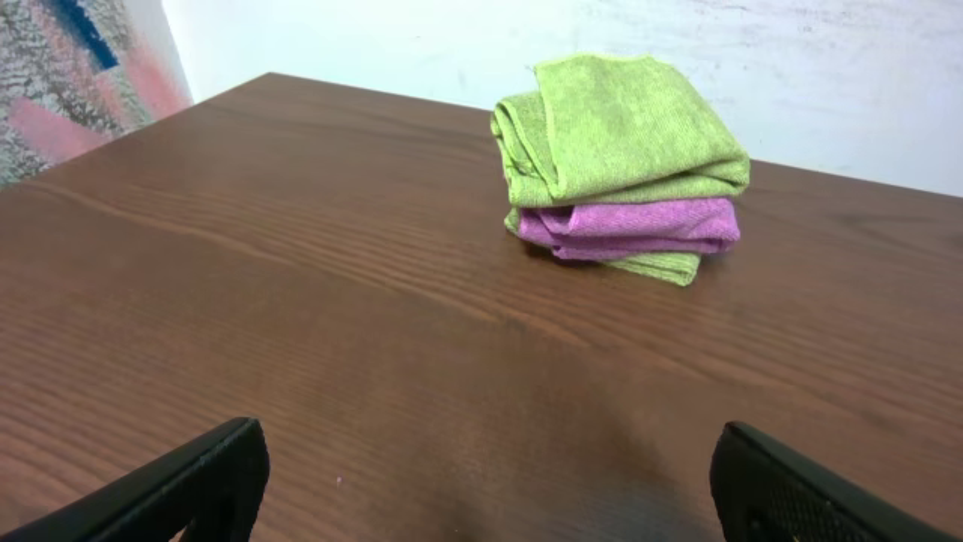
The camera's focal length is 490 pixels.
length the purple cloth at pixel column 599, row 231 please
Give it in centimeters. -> 14.8cm
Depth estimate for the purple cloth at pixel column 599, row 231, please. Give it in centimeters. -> 32.1cm
